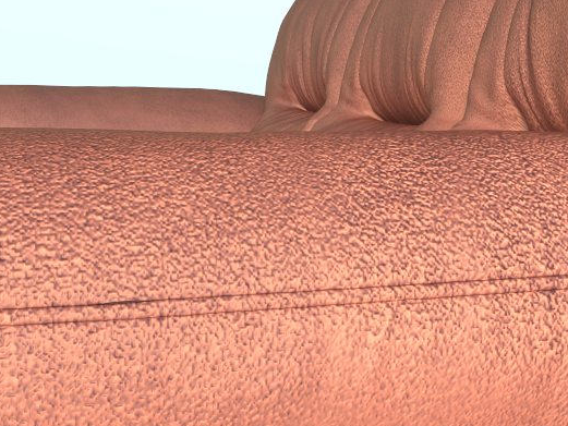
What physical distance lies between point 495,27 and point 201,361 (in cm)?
90

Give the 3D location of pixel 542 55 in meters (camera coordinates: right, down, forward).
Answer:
(0.29, -0.18, 1.05)

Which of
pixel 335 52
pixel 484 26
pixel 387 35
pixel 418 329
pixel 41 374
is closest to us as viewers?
pixel 41 374

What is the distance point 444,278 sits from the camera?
1.23ft

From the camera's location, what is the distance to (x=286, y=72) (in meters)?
2.17

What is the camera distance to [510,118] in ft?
3.76

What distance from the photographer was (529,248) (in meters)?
0.39

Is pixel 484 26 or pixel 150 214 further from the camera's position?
pixel 484 26

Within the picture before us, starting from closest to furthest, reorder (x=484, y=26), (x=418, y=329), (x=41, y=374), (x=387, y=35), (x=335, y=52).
(x=41, y=374), (x=418, y=329), (x=484, y=26), (x=387, y=35), (x=335, y=52)

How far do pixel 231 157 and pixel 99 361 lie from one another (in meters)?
0.10

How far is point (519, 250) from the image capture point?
0.38 m

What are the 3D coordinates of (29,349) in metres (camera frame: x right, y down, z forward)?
(-0.09, 0.05, 0.34)

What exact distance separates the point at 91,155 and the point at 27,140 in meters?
0.03

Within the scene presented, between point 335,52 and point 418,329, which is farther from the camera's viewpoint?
point 335,52

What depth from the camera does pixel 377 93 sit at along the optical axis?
1.58 metres

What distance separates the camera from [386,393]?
373mm

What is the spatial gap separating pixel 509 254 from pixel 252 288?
4.2 inches

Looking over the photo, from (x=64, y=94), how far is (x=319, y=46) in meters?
0.69

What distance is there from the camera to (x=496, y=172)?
16.0 inches

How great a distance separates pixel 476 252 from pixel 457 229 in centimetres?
1

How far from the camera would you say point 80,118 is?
2.23m

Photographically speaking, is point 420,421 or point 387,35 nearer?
point 420,421

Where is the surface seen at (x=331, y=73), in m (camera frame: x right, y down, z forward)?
(0.09, -0.26, 1.81)
